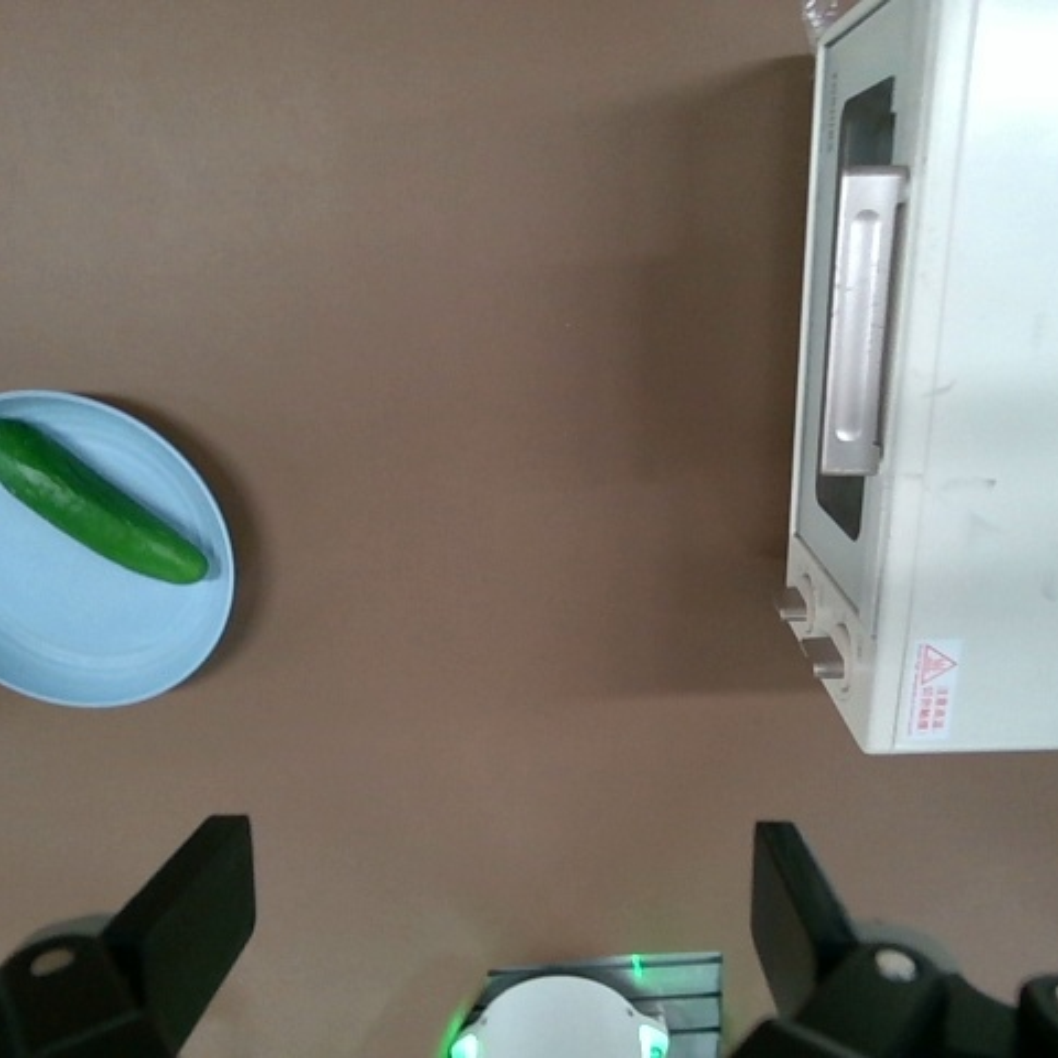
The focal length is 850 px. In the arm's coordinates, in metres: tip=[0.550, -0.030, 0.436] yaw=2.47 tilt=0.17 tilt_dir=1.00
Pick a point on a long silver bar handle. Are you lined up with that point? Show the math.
Long silver bar handle: at (873, 188)
Going straight down, the gripper lands at: (547, 419)
Gap right in the picture ≈ 0.144 m
Gap up in the picture ≈ 0.126 m
Picture right, in the arm's axes = (cos(yaw), sin(yaw)) = (cos(2.47), sin(2.47)) = (-0.783, 0.622)
Picture up, in the arm's axes = (-sin(yaw), cos(yaw)) = (-0.622, -0.783)
Move = gap right × picture right + gap up × picture up = 0.144 × (-0.783, 0.622) + 0.126 × (-0.622, -0.783) = (-0.191, -0.009) m
Target = tip + move = (0.550, -0.030) + (-0.191, -0.009) = (0.359, -0.039) m
Distance to move = √((-0.191)² + (-0.009)²) = 0.191 m
Lined up (within 0.02 m)? 0.191 ≥ 0.02, so no
